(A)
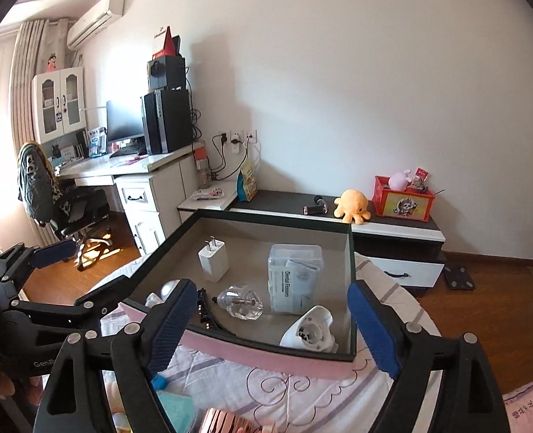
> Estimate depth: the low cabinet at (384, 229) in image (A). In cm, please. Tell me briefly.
I'd say 99.6cm.
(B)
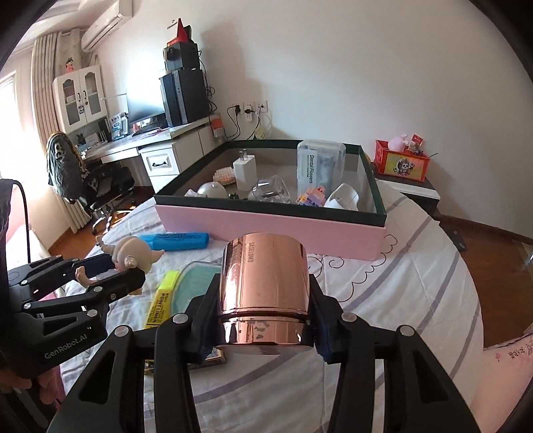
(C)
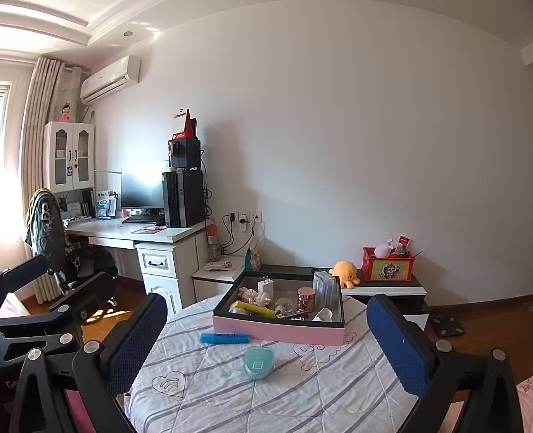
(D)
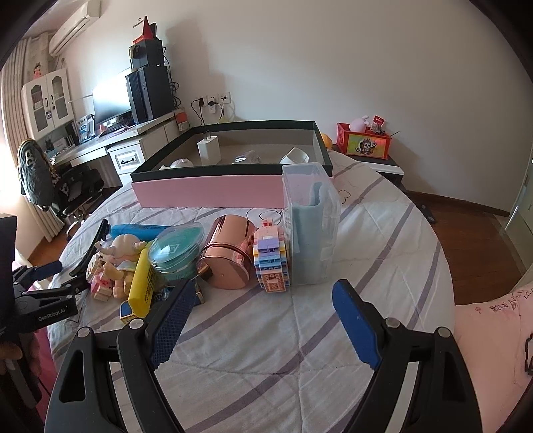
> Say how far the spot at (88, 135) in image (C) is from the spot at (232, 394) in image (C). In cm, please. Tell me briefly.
Straight line: 274.1cm.
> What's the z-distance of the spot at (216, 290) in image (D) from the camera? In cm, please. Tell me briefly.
I'd estimate 17.2cm.
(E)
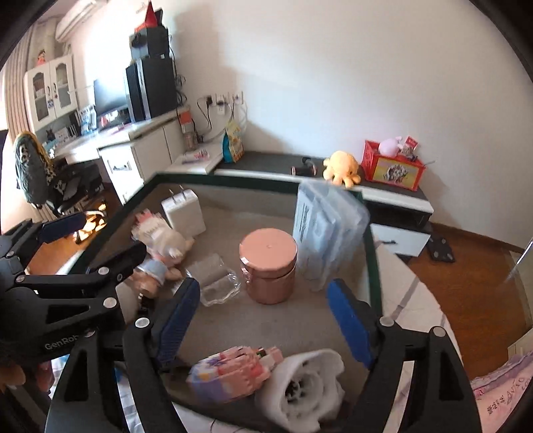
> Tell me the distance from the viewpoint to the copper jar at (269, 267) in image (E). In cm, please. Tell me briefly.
Depth: 14.8cm.
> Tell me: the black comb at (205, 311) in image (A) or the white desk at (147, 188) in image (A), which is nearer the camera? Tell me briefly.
The black comb, it seems.
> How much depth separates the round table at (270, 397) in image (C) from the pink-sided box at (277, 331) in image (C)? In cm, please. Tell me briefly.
The gap is 14.8cm.
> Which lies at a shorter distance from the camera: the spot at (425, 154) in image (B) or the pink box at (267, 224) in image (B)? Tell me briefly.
The pink box at (267, 224) in image (B).
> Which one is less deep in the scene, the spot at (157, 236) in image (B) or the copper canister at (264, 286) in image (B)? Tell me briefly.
The closer one is the copper canister at (264, 286) in image (B).
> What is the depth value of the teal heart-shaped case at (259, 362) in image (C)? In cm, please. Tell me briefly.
Depth: 35.6cm.
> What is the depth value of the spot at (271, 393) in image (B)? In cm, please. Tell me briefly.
About 11.2cm.
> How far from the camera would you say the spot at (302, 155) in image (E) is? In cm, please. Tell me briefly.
It's about 117.6cm away.
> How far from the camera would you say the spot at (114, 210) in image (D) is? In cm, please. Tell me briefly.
The camera is 28.1cm from the spot at (114, 210) in image (D).
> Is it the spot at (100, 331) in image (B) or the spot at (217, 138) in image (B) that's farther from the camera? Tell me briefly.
The spot at (217, 138) in image (B), by depth.
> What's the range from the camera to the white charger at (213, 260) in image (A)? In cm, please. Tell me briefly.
The camera is 30.6cm from the white charger at (213, 260) in image (A).
